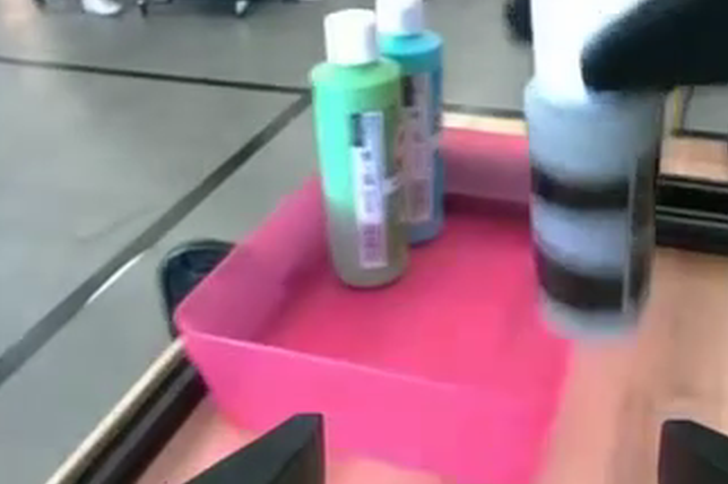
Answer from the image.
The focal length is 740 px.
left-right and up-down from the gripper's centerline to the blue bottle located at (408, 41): 23 mm to the left and 62 mm up.
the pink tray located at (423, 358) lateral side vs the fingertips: Left.
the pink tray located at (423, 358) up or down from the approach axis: Down.
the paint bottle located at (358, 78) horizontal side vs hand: Left.
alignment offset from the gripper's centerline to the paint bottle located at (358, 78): 48 mm to the left and 43 mm up.
